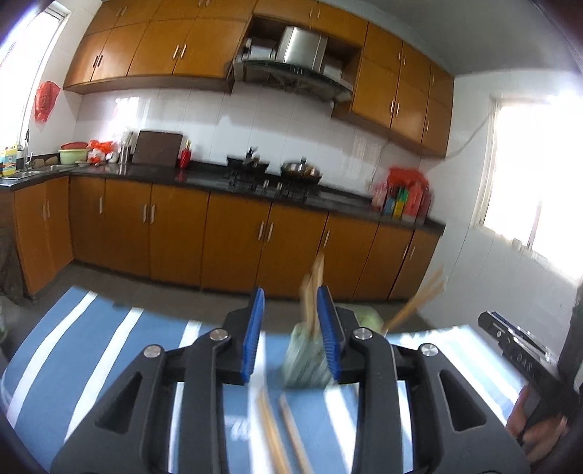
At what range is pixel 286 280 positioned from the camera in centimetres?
159.0

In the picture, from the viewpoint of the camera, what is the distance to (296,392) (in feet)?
1.060

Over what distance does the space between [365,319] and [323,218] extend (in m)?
1.168

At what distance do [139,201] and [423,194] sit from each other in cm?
231.4

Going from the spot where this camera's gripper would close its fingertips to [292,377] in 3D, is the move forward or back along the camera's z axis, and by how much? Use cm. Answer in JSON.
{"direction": "forward", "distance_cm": 18.0}

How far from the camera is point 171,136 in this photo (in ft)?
5.037

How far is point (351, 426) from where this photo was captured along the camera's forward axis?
262 mm

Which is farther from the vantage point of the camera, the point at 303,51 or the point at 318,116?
the point at 318,116

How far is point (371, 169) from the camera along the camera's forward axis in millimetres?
2030

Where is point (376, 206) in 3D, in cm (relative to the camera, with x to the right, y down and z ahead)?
(83.6, -30.6, 206.7)

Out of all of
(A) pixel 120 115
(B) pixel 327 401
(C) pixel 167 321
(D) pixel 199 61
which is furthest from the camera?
(A) pixel 120 115

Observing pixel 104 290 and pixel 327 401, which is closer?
pixel 327 401

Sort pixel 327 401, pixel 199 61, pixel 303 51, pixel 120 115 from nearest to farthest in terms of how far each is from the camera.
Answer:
1. pixel 327 401
2. pixel 199 61
3. pixel 303 51
4. pixel 120 115

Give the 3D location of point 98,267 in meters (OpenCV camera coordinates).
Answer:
(-1.525, 0.229, 1.281)

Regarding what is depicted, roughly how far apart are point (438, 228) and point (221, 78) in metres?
2.197

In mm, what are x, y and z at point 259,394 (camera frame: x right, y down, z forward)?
(-51, 259, 303)

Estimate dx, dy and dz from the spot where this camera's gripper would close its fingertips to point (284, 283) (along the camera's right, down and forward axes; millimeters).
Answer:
(-50, 288, 1464)

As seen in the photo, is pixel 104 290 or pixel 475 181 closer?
pixel 104 290

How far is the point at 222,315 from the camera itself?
134.7cm

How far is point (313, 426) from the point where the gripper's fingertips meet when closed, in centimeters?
29.3

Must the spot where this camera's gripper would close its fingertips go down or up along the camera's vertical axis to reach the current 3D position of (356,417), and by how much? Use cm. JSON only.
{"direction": "down", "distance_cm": 27.3}

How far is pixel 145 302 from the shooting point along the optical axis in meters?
1.206

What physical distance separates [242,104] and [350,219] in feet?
4.229

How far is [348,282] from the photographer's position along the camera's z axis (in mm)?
1708

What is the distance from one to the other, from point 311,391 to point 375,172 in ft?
6.920

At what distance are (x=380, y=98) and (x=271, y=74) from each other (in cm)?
88.0

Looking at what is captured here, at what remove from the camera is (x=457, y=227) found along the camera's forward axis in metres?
1.576
